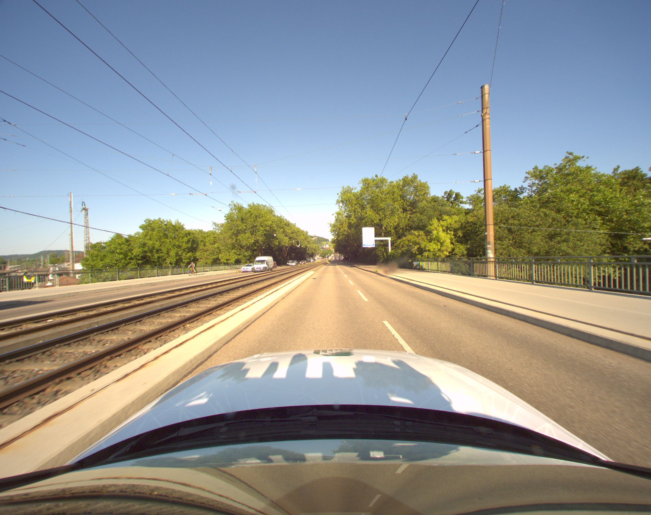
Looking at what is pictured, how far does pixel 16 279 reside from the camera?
15856 mm

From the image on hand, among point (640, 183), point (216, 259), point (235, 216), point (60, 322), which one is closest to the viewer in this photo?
point (60, 322)

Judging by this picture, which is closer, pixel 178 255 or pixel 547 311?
pixel 547 311

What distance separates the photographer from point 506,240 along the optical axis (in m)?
20.5

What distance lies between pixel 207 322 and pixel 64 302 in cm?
1240

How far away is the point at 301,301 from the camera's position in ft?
29.8

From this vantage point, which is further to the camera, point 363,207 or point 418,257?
point 363,207

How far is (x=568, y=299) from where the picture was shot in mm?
7060

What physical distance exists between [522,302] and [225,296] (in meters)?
10.6

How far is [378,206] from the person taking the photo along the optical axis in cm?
3983

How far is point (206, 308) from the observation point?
7.84 meters

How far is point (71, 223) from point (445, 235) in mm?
83468

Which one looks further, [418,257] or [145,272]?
[145,272]

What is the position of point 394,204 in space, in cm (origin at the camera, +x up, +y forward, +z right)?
(779, 3749, 993)

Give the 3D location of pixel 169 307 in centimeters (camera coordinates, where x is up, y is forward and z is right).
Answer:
(-153, 741, -488)

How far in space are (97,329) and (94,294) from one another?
1480 centimetres

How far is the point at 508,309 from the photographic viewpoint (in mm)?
6265

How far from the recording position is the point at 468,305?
774 centimetres

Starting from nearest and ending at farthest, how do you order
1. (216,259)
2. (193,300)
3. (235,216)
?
(193,300)
(216,259)
(235,216)

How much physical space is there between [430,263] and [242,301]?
66.4ft

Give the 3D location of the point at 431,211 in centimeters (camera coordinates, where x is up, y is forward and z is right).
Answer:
(580, 3208, 1338)

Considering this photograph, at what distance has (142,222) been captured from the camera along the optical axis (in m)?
68.7

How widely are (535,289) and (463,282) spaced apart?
10.9ft
